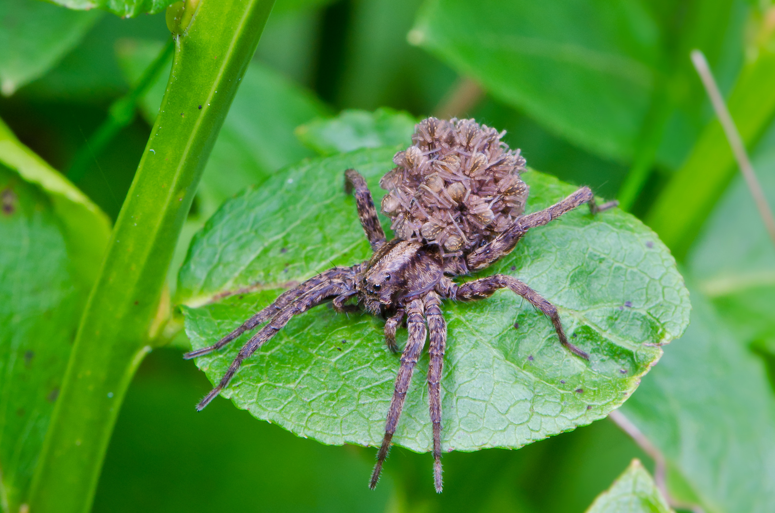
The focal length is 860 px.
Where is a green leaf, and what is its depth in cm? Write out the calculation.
Pixel: (484, 338)
Endpoints: (182, 299), (678, 334)
Span in pixels = sqrt((678 - 182)^2 + (334 - 299)^2) = 497 px
True span: about 2.1 cm
Distance = focal length * true span / span in pixels = 860 * 2.1 / 497 = 3.6 cm
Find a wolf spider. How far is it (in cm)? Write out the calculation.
Pixel: (401, 299)
Endpoints: (187, 358), (615, 203)
Span in pixels = sqrt((615 - 187)^2 + (358 - 203)^2) = 455 px
True span: about 2.2 cm
Distance = focal length * true span / span in pixels = 860 * 2.2 / 455 = 4.2 cm
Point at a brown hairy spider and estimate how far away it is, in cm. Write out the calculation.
Pixel: (423, 254)
Endpoints: (200, 409), (516, 152)
Span in pixels = sqrt((516 - 200)^2 + (409 - 152)^2) = 407 px
True span: about 2.1 cm
Distance = focal length * true span / span in pixels = 860 * 2.1 / 407 = 4.4 cm
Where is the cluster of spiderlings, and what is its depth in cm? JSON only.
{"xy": [454, 186], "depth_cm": 4.5}
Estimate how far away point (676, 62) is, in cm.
6.0
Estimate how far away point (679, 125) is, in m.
0.060
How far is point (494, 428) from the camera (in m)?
0.033
